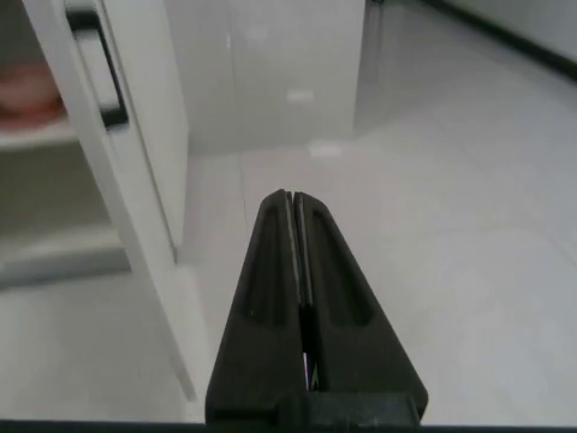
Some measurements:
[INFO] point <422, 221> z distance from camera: 112.0 cm
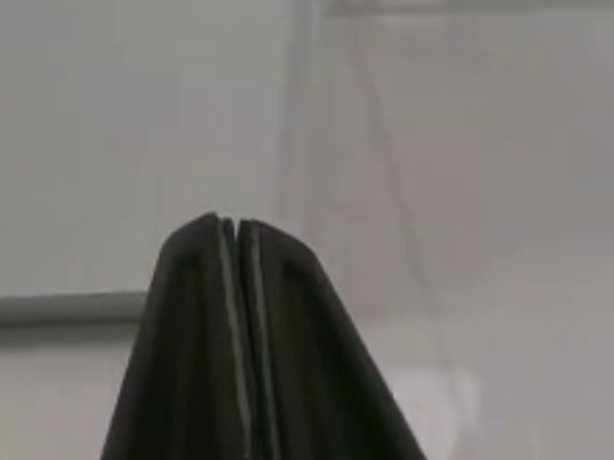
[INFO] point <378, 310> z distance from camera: 94.0 cm
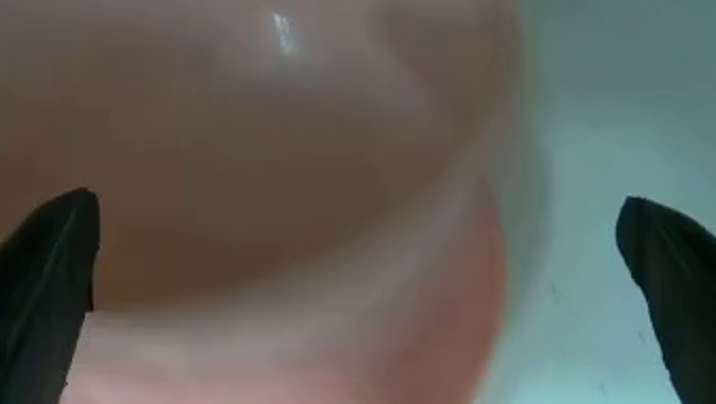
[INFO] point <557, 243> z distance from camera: 23.1 cm
